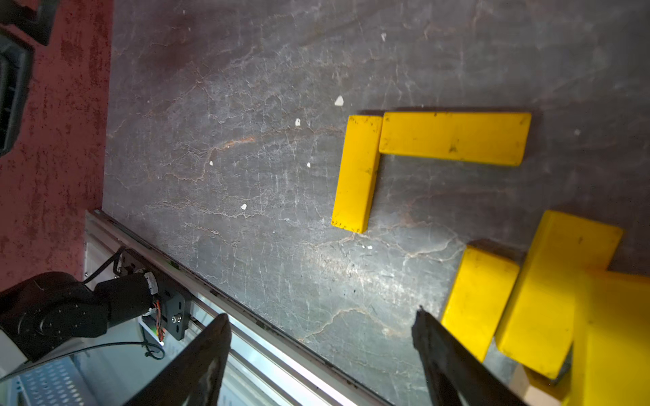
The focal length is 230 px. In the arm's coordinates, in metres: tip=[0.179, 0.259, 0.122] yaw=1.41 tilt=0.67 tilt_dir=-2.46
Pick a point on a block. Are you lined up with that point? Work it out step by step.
Block: pixel (574, 243)
Going straight down, the gripper lands at: (391, 259)
Error right in the picture ≈ 0.105 m
Error up in the picture ≈ 0.026 m
Picture right, in the arm's axes = (cos(yaw), sin(yaw)) = (cos(1.41), sin(1.41)) = (0.160, 0.987)
Picture up, in the arm's axes = (-sin(yaw), cos(yaw)) = (-0.987, 0.160)
Move = error right × picture right + error up × picture up = 0.105 × (0.160, 0.987) + 0.026 × (-0.987, 0.160) = (-0.009, 0.108) m
Target = tip + move = (0.179, 0.259) + (-0.009, 0.108) = (0.170, 0.367) m
Length of the move = √((-0.009)² + 0.108²) = 0.108 m
Lined up (within 0.02 m)? 0.108 ≥ 0.02, so no
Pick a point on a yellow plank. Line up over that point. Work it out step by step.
Yellow plank: pixel (472, 137)
Going straight down, the gripper lands at: (391, 259)
Error right in the picture ≈ 0.055 m
Error up in the picture ≈ 0.088 m
Picture right, in the arm's axes = (cos(yaw), sin(yaw)) = (cos(1.41), sin(1.41)) = (0.160, 0.987)
Picture up, in the arm's axes = (-sin(yaw), cos(yaw)) = (-0.987, 0.160)
Move = error right × picture right + error up × picture up = 0.055 × (0.160, 0.987) + 0.088 × (-0.987, 0.160) = (-0.078, 0.068) m
Target = tip + move = (0.179, 0.259) + (-0.078, 0.068) = (0.101, 0.327) m
Length of the move = √((-0.078)² + 0.068²) = 0.103 m
Lined up before the move (within 0.02 m)? 0.103 ≥ 0.02, so no
